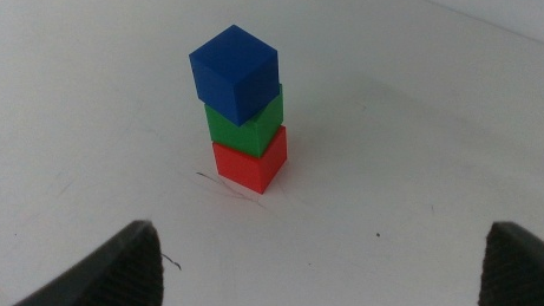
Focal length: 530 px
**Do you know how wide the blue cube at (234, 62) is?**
about 7.3 cm

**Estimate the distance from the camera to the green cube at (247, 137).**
about 46.0 cm

